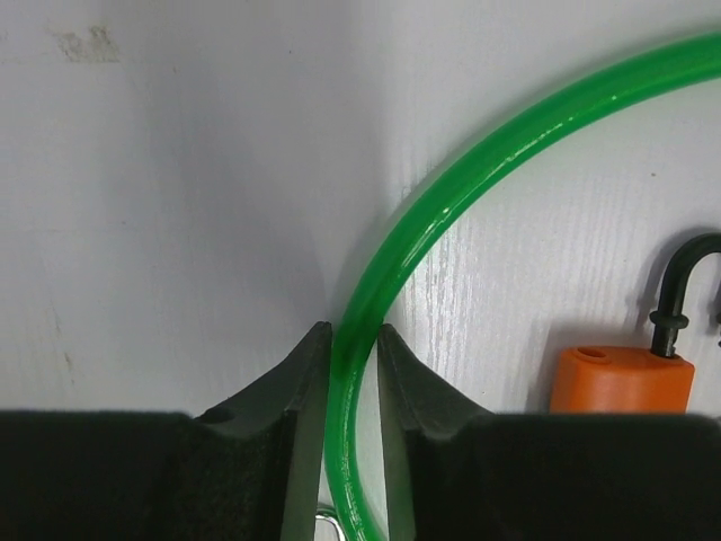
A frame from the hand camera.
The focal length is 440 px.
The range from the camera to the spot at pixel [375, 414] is 16 cm.
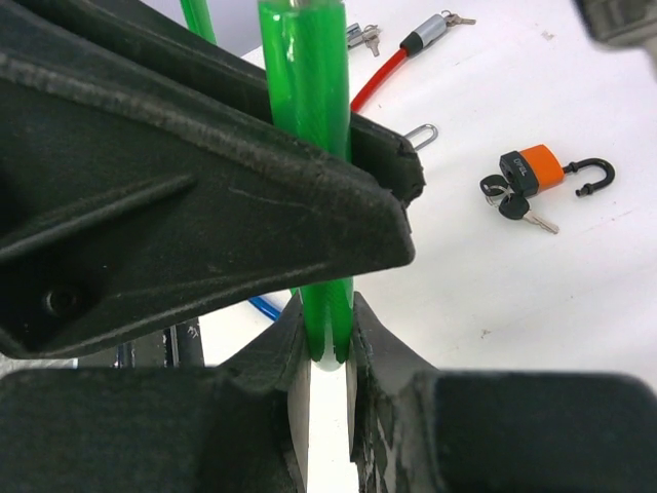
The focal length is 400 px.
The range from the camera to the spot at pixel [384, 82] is 52 cm.
